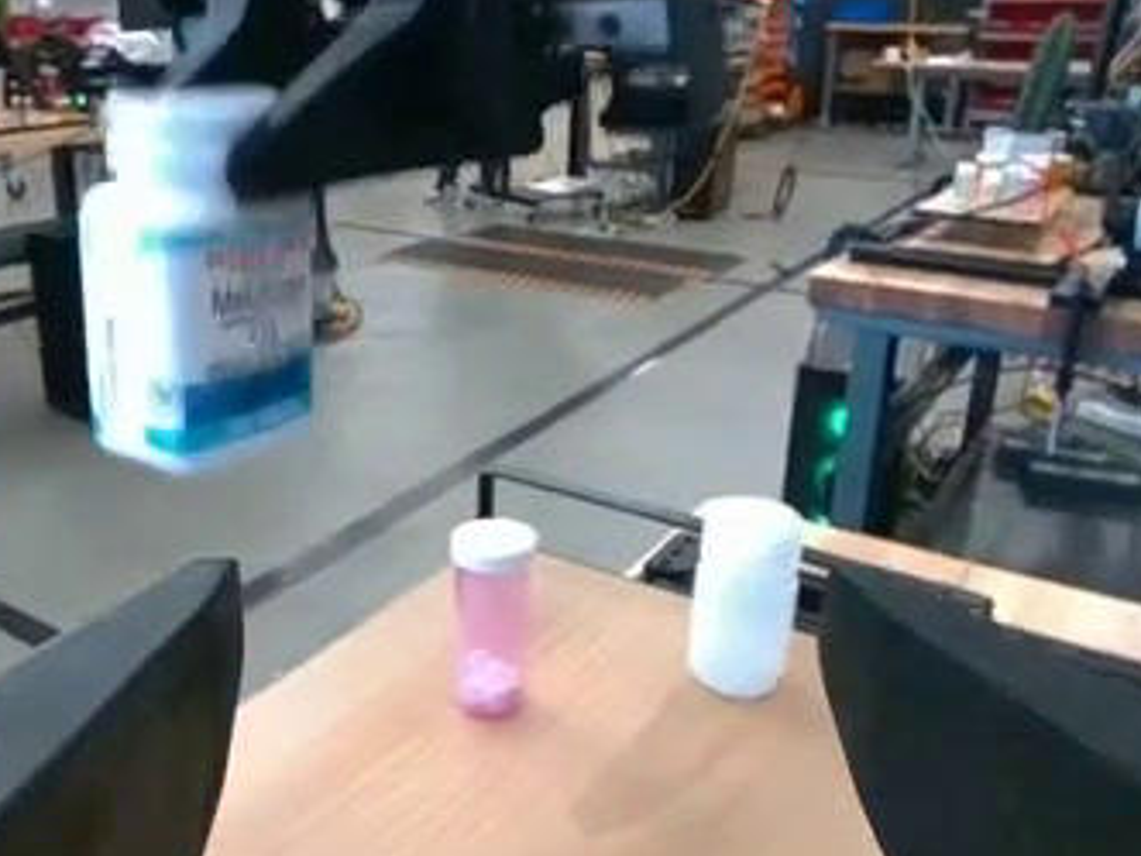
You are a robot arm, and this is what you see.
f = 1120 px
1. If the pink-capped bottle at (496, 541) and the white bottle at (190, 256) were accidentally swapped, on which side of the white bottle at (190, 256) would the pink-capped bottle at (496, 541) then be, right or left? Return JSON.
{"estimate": "left"}
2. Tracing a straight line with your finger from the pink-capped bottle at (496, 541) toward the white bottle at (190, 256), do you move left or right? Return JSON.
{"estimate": "left"}
